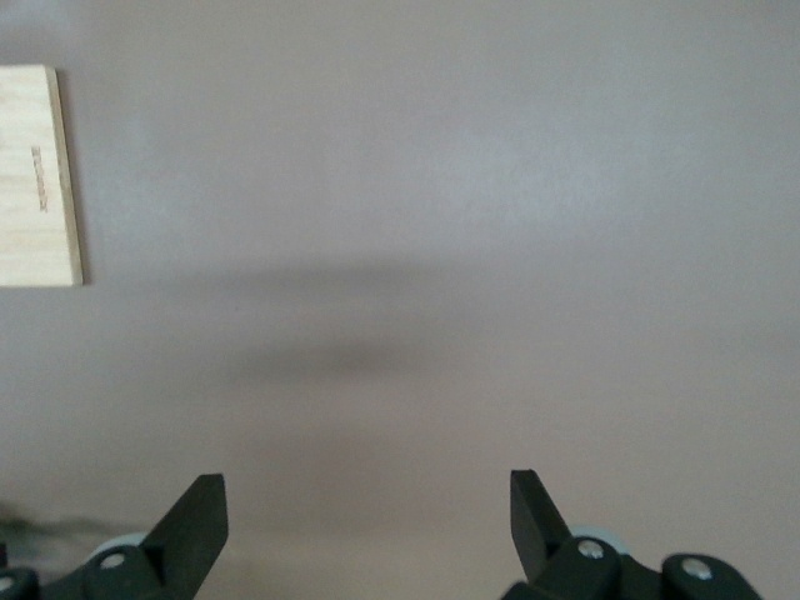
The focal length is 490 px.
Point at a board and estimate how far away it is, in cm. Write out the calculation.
Position in the image: (40, 255)
Edge pixels: (41, 65), (41, 285)
Size in pixels = 285 - 65 = 220 px
Physical size ≈ 24.0 cm
Depth = focal length · physical size / size in pixels = 490 · 24.0 / 220 = 53.5 cm
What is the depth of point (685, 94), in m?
0.475
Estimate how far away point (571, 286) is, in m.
0.518
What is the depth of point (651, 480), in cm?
54.6
